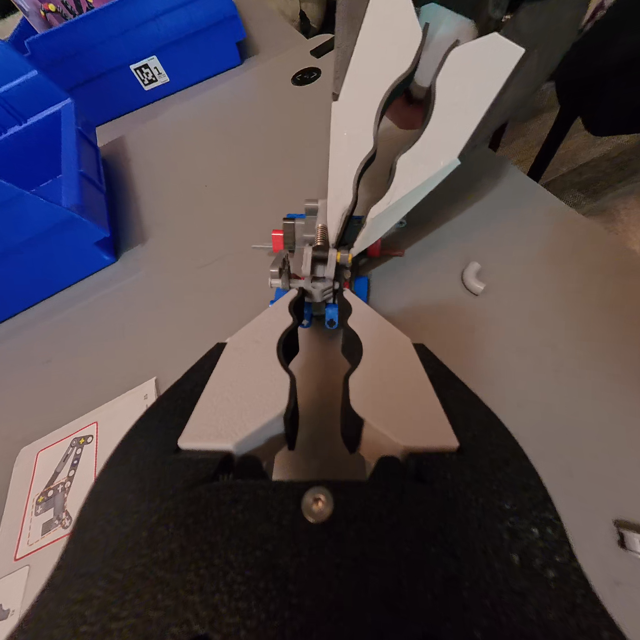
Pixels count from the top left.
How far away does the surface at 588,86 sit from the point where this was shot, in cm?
Roughly 18.4 centimeters.
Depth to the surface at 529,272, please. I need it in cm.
It's about 16.0 centimeters away.
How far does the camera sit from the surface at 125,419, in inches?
About 6.8 inches from the camera.
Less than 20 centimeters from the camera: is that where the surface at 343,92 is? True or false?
true
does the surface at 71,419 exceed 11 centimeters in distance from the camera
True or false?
true
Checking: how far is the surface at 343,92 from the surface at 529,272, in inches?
Best guess: 5.6 inches.
